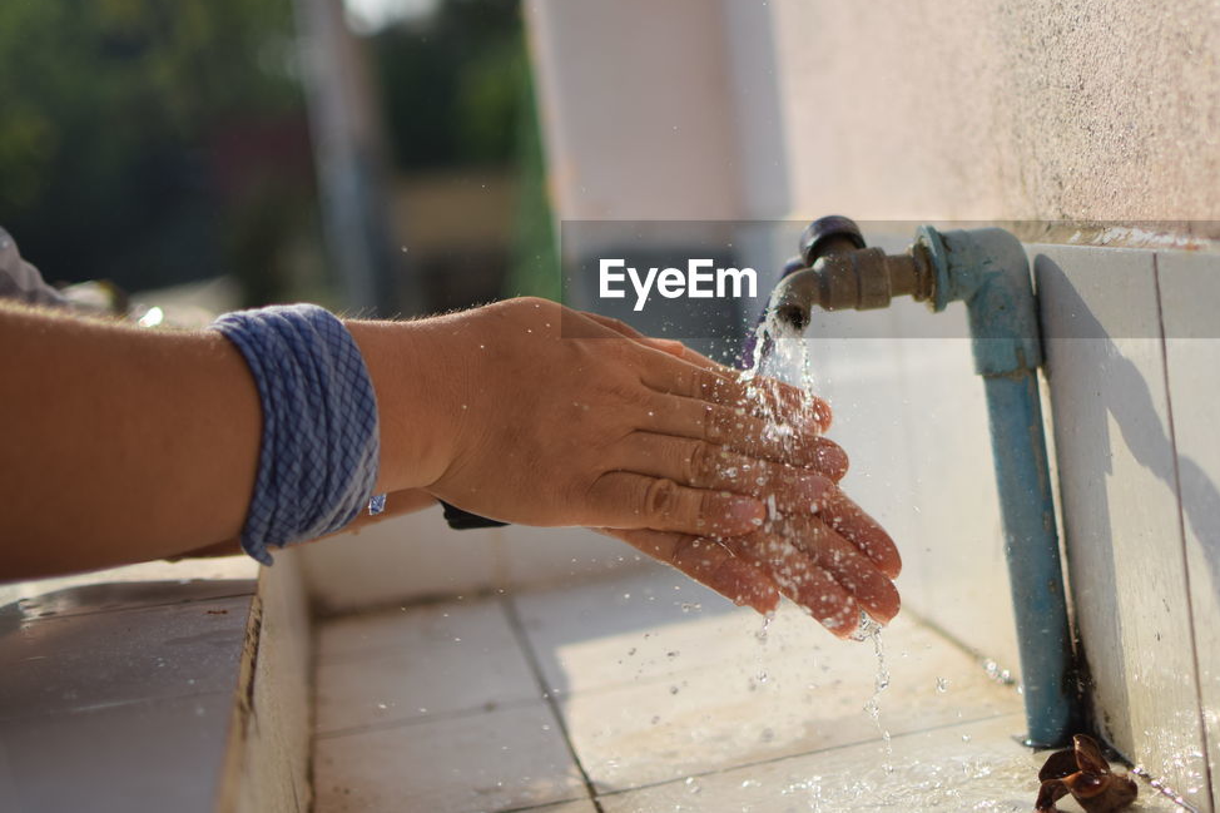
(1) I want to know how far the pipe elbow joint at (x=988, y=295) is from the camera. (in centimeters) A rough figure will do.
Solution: I'd estimate 83 cm.
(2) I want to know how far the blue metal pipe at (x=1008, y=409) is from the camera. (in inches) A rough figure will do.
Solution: 33 in.
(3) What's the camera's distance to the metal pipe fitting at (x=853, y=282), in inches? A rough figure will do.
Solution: I'd say 32 in.
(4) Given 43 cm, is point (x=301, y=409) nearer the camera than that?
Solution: No
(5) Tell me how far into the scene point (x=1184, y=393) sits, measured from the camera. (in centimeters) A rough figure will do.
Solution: Estimated at 74 cm.
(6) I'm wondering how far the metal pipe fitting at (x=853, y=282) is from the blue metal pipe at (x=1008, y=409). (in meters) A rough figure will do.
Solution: Straight line: 0.08 m.
